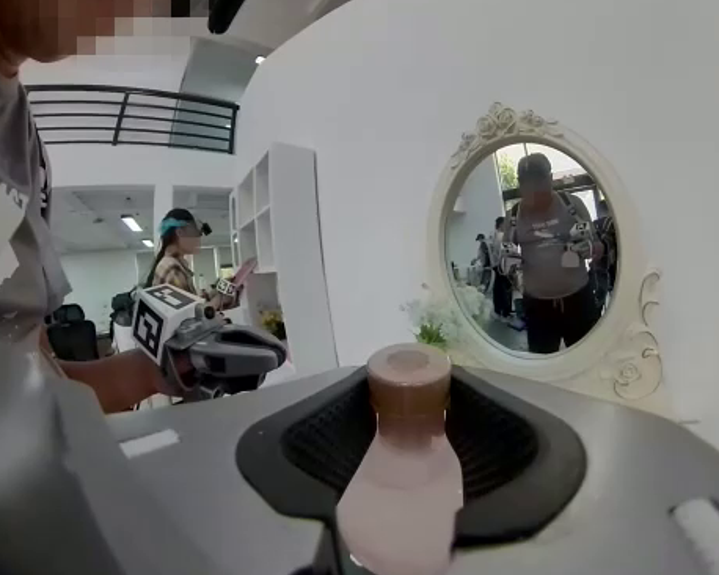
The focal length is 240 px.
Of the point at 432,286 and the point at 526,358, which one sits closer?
the point at 526,358

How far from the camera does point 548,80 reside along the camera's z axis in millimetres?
315

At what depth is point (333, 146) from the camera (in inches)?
42.27

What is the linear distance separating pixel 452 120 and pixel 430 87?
0.571ft

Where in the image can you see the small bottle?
(402,484)

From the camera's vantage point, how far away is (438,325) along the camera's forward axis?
23.57 inches

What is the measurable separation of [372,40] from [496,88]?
2.497 feet

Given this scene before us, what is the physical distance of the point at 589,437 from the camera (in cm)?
3.9

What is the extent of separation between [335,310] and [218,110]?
136.06 inches

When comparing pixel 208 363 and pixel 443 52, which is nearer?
pixel 208 363

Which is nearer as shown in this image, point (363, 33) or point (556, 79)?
point (556, 79)

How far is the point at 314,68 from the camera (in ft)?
3.773

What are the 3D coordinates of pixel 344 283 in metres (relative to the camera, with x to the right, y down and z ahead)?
(-0.073, -0.018, 1.169)

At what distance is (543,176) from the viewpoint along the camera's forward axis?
1.350ft

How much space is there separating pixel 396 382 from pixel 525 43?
0.823 metres

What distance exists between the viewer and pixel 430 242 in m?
0.692

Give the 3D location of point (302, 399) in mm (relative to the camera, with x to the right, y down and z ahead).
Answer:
(-19, 36, 77)

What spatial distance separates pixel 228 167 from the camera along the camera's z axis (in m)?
2.774
